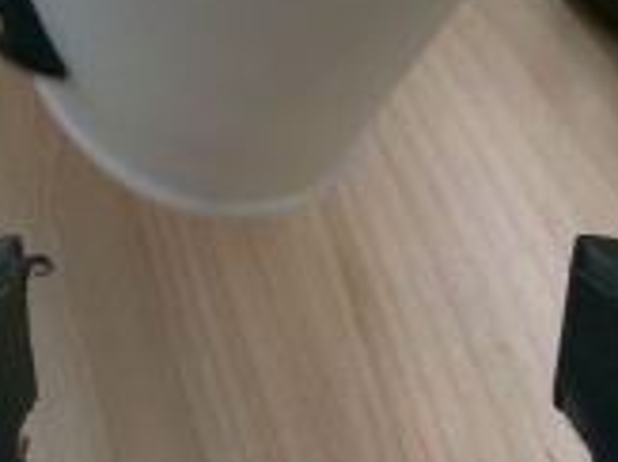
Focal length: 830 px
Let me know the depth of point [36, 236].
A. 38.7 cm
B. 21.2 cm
B.
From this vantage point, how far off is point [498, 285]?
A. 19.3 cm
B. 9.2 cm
A.
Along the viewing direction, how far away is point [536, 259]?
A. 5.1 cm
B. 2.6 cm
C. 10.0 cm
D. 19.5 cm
D.
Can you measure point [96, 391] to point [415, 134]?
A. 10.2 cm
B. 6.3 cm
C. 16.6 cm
A.
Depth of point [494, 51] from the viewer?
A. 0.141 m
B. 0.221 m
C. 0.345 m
B.
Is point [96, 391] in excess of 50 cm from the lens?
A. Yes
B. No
B.
